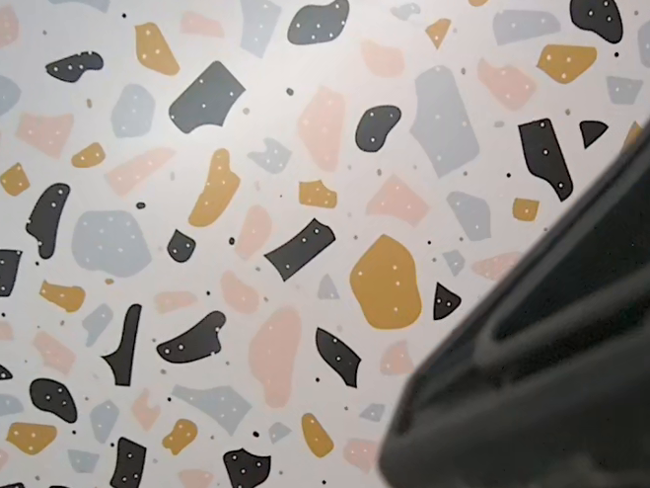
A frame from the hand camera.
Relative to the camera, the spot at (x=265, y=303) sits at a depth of 51 centimeters.
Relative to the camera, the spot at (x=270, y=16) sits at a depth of 51 centimeters.
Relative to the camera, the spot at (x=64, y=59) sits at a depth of 54 centimeters.
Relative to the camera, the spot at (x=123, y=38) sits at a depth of 53 centimeters.
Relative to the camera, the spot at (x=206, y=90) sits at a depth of 52 centimeters.
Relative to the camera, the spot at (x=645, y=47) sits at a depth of 46 centimeters.
